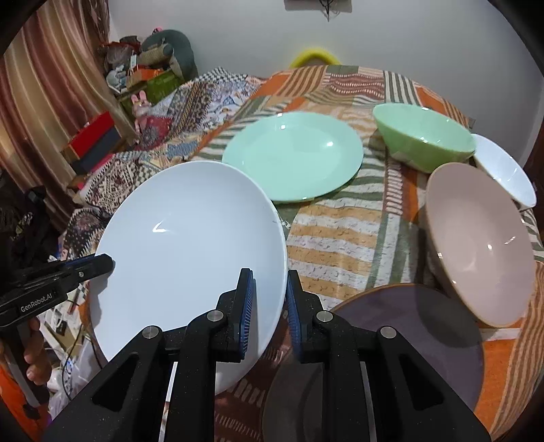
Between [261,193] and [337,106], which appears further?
[337,106]

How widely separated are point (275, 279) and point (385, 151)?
227 millimetres

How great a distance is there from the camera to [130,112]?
1.186m

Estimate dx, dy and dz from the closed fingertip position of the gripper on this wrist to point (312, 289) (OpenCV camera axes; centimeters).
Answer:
(3.7, 1.6, 3.6)

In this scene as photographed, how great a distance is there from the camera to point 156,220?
6.96 inches

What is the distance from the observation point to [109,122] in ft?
2.341

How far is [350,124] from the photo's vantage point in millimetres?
282

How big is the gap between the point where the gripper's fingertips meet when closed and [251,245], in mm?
27

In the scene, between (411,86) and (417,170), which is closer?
(417,170)

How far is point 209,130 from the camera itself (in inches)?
22.96

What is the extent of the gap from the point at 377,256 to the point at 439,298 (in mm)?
71

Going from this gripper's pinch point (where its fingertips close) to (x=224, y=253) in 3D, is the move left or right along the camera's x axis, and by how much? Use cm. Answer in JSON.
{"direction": "left", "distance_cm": 3.1}

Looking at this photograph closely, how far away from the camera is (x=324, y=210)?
0.204 metres

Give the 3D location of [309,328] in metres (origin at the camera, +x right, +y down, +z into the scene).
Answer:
(0.016, 0.039, 0.072)

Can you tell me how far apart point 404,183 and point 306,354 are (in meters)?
0.207

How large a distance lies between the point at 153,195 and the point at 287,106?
31.8cm

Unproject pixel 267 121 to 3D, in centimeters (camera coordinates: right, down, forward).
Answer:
(0.1, -16.8, 30.8)

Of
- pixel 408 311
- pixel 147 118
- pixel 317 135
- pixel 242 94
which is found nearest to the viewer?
pixel 408 311

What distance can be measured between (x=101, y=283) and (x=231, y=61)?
1643mm

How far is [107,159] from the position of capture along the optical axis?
2.092 ft

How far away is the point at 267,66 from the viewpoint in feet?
3.872

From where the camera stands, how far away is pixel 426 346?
110mm

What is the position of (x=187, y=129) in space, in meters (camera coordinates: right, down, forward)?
(-0.310, -0.383, 0.731)

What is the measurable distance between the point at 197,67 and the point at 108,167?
123.7 centimetres

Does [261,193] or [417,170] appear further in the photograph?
[417,170]

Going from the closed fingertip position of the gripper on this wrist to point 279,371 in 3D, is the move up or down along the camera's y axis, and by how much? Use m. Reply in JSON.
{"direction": "down", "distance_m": 0.063}

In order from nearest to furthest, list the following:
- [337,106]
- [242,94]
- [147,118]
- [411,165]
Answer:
1. [411,165]
2. [337,106]
3. [242,94]
4. [147,118]
